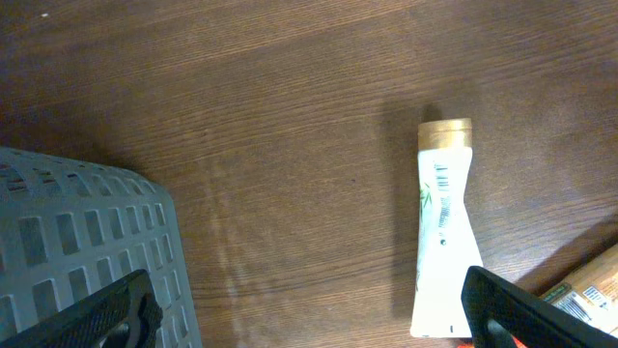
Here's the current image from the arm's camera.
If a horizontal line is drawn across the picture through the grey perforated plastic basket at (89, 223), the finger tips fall below it.
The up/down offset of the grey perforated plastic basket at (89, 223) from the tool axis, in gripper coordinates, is 0.053 metres down.
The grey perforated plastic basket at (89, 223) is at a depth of 0.214 metres.
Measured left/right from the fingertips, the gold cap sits 0.128 metres right.
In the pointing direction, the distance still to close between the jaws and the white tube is 0.163 metres.
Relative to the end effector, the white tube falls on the right.
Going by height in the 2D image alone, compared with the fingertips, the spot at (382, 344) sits lower.
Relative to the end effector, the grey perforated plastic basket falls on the left.
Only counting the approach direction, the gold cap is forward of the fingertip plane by 0.208 metres.
